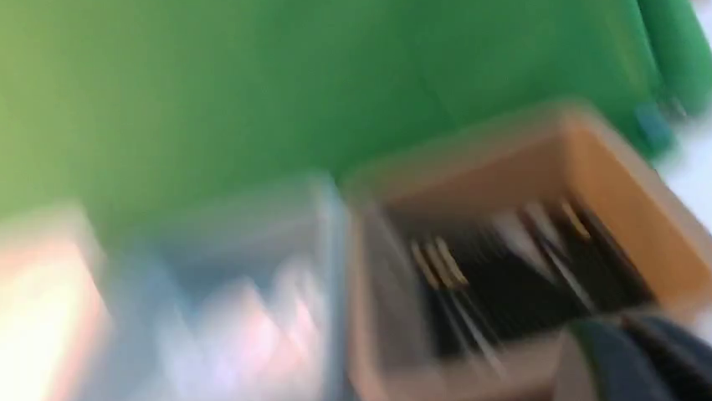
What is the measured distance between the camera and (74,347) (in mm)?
646

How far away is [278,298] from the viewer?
64.9 cm

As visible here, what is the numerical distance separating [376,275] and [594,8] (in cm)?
29.3

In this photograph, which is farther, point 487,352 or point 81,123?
point 81,123

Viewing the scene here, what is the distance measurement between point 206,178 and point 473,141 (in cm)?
25.3

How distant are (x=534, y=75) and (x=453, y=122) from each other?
0.266ft

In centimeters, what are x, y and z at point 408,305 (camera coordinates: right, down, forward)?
(4.0, 8.0, 58.3)

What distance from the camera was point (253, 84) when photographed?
0.664 meters

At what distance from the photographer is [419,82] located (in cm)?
66.9

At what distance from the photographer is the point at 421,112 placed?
684mm

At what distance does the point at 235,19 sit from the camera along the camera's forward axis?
2.081 ft

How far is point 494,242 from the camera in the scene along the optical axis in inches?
25.17

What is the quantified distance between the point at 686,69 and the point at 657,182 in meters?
0.217

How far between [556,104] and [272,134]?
25.6 cm

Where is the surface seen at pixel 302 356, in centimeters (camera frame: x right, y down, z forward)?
(-4.2, 12.0, 59.0)

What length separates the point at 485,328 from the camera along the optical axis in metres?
0.563

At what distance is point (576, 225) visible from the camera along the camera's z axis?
2.008 feet

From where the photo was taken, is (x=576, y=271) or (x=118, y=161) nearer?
(x=576, y=271)

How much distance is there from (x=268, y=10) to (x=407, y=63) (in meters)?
0.128

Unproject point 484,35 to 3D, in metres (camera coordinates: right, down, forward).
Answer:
(0.110, -0.141, 0.648)
